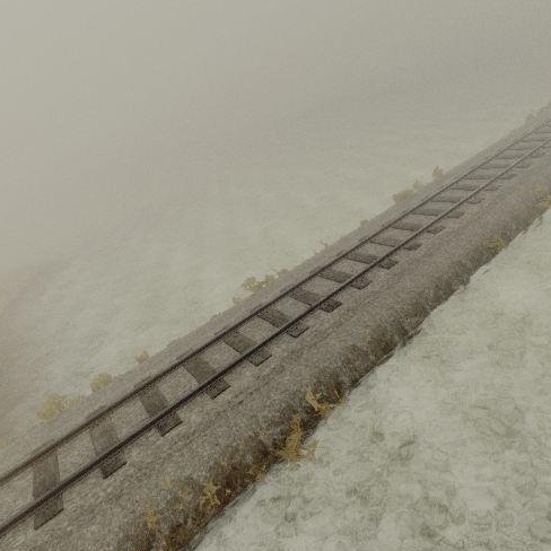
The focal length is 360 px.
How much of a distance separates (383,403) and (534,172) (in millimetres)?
13602

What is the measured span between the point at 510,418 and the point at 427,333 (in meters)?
2.94

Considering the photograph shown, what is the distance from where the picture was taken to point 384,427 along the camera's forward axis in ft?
28.2

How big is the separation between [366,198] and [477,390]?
16.3 metres

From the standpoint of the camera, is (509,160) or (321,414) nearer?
(321,414)

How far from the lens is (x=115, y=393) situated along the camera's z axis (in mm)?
10589

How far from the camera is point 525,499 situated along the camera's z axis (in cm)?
669

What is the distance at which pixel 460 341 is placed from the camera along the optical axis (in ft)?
34.1

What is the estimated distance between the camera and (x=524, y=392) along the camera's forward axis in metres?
8.52

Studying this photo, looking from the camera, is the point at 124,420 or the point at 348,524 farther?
the point at 124,420

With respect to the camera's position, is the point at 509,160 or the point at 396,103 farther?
the point at 396,103

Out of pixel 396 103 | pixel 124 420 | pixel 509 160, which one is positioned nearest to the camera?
pixel 124 420

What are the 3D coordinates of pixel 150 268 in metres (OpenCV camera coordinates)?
(-7.82, -0.50, 22.21)

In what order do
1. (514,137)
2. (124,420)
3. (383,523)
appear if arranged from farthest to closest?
1. (514,137)
2. (124,420)
3. (383,523)

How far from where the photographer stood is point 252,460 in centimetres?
803

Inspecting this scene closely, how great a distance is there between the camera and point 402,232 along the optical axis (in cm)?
1447

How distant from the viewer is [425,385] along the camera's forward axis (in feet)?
30.7

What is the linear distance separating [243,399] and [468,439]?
4.96 m

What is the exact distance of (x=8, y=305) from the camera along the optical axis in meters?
22.9

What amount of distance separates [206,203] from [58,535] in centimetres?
2882

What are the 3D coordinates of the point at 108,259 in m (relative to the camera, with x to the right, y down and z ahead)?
(-12.38, -1.26, 26.21)
